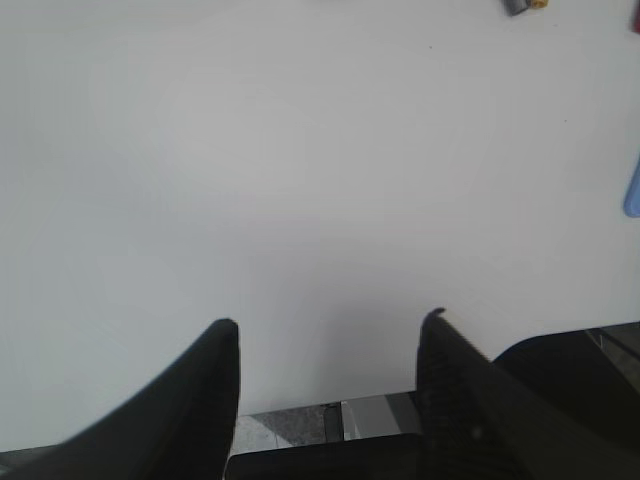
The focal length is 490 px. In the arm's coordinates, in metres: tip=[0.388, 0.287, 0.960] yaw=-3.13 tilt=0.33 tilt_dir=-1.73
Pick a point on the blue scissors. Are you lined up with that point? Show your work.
Blue scissors: at (632, 191)
Going straight down, the gripper lands at: (307, 259)
Gap right in the image ~ 0.214 m
Gap up in the image ~ 0.046 m
Image right, in the arm's axes = (cos(yaw), sin(yaw)) = (cos(-3.13), sin(-3.13)) = (-1.000, -0.012)
Image up, in the arm's axes = (-sin(yaw), cos(yaw)) = (0.012, -1.000)
Move = gap right * image right + gap up * image up = 0.214 * (-1.000, -0.012) + 0.046 * (0.012, -1.000) = (-0.213, -0.049) m
Target = tip + move = (0.388, 0.287) + (-0.213, -0.049) = (0.175, 0.238) m
Length of the move = sqrt((-0.213)**2 + (-0.049)**2) = 0.219 m
Lined up (within 0.02 m)? 0.219 >= 0.02, so no
